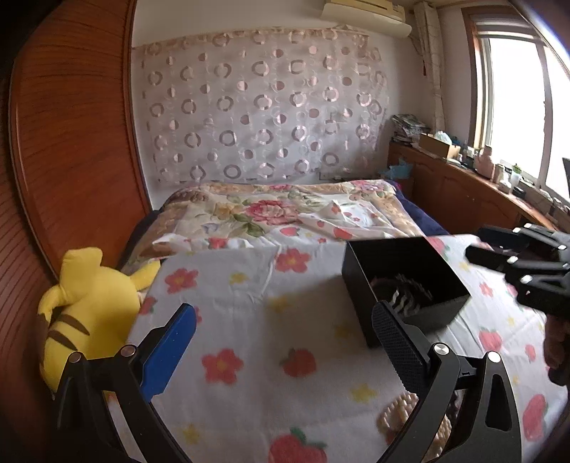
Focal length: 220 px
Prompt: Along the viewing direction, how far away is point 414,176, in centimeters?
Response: about 165.2 cm

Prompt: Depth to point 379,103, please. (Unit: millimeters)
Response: about 1654 mm

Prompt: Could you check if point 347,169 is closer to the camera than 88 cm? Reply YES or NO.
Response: NO

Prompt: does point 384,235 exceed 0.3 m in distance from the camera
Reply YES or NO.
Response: YES

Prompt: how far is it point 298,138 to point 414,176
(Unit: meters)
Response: about 1.113 m

